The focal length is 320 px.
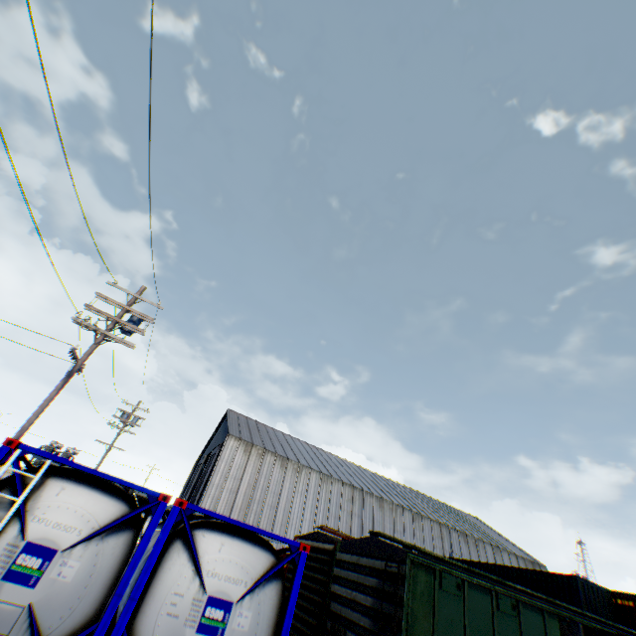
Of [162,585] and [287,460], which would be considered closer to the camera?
[162,585]

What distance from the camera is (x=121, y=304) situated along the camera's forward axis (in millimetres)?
12766

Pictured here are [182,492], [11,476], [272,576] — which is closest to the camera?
[11,476]

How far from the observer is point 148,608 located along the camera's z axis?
5371mm

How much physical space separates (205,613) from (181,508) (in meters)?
1.73

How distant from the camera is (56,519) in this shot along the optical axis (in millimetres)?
5305

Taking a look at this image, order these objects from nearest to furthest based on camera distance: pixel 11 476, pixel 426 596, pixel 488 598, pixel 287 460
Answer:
pixel 11 476 < pixel 426 596 < pixel 488 598 < pixel 287 460

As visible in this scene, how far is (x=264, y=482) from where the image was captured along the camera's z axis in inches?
1283

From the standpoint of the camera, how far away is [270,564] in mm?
6445

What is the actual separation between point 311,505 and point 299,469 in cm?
369

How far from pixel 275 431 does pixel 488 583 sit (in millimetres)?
41092

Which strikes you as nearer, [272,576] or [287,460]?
[272,576]

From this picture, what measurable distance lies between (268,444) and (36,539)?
112 feet

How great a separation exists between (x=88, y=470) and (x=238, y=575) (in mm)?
3407

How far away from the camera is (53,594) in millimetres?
4895

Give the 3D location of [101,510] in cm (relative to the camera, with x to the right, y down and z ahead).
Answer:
(-386, 343, 568)

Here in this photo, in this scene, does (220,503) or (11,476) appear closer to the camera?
(11,476)

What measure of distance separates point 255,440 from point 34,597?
1302 inches

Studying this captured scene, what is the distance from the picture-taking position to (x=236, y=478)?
31.5m

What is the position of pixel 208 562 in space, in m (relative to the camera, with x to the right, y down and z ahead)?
(-2.05, 4.58, 5.94)

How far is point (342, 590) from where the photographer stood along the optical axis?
8.47m

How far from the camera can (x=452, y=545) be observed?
1531 inches

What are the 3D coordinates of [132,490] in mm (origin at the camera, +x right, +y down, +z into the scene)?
(-3715, 3456, 6375)
